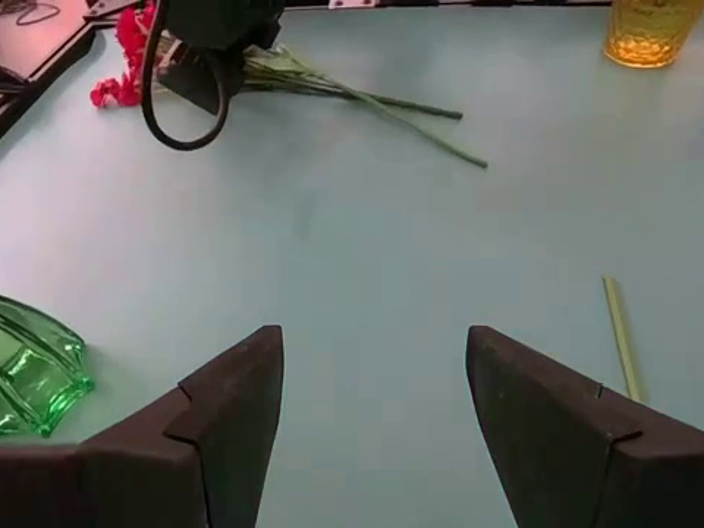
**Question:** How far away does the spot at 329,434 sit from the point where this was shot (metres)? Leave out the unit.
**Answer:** 0.232

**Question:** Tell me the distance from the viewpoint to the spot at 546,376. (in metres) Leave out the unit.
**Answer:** 0.079

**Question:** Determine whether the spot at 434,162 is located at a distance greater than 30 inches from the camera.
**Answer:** No.

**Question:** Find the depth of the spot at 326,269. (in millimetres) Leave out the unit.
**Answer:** 300

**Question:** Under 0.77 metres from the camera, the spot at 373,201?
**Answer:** Yes.

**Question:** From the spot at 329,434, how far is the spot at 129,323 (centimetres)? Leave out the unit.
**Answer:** 14.3

